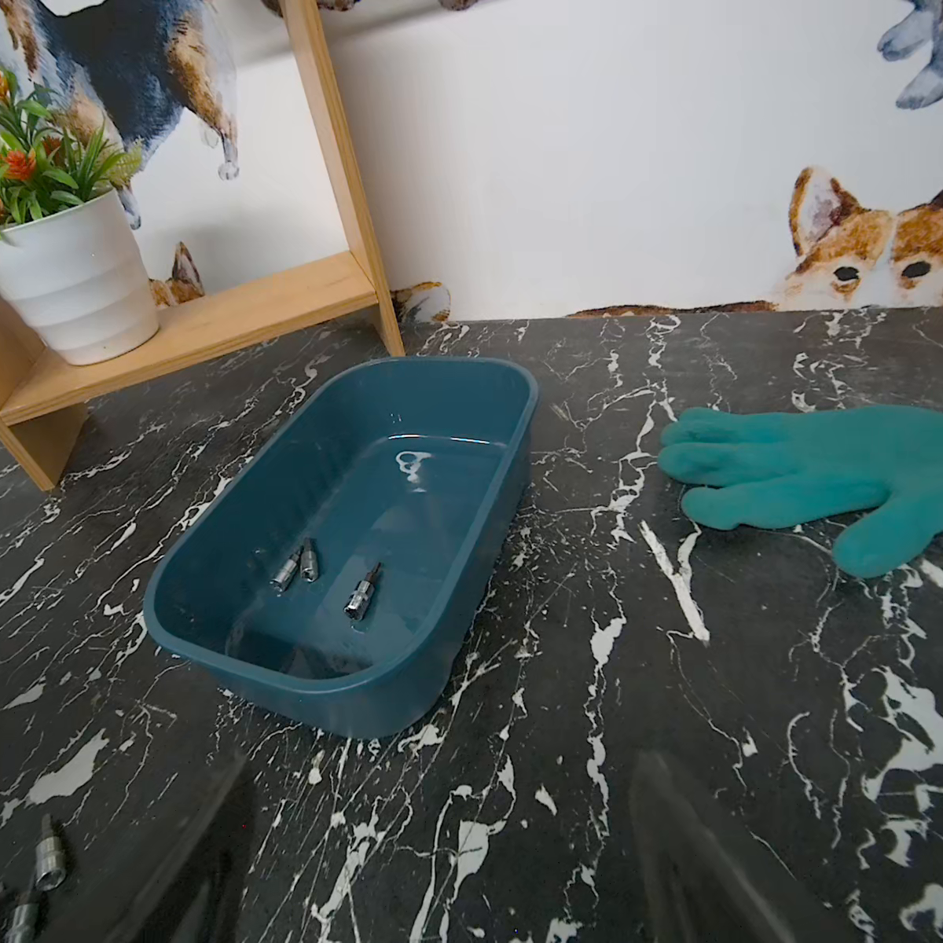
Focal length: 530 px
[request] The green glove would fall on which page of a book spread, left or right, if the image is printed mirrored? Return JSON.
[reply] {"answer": "left"}
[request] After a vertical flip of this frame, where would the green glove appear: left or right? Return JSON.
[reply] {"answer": "right"}
